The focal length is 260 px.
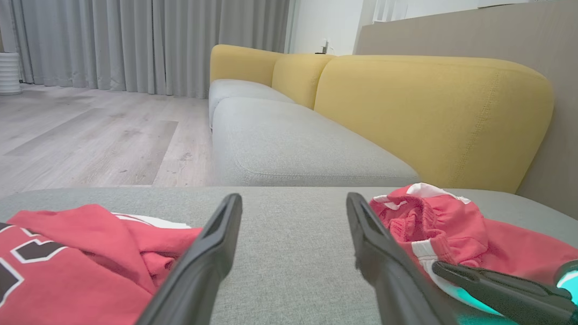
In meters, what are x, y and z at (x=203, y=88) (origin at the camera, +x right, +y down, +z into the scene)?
(-1.111, -0.956, 3.510)

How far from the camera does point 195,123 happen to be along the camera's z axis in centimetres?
222.6

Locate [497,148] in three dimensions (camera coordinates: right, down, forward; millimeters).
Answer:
(576, -39, 703)

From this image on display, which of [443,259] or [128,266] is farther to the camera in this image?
[443,259]

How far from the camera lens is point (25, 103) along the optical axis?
216.2cm

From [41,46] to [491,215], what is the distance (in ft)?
13.530

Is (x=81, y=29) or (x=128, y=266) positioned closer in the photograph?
(x=128, y=266)

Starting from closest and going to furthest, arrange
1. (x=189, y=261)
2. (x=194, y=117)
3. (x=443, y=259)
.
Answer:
(x=189, y=261) → (x=443, y=259) → (x=194, y=117)

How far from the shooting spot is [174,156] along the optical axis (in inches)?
59.14

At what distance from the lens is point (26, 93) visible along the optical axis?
248.1 centimetres

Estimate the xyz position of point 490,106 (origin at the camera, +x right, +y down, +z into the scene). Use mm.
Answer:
(521, -146, 666)

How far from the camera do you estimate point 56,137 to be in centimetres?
154.4

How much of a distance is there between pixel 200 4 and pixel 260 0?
72.7 centimetres

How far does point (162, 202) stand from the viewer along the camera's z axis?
0.358 m

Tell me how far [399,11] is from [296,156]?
1688 mm

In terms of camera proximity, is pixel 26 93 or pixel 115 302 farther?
pixel 26 93

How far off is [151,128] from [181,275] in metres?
2.162

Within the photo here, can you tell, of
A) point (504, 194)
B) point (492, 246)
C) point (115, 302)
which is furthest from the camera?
point (504, 194)

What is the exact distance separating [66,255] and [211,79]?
9.335 ft

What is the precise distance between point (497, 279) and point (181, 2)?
3.772 metres

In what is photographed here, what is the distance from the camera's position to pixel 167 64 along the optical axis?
3296 millimetres

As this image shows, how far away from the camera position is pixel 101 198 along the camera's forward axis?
36.1 centimetres

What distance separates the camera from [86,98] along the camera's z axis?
8.681 ft
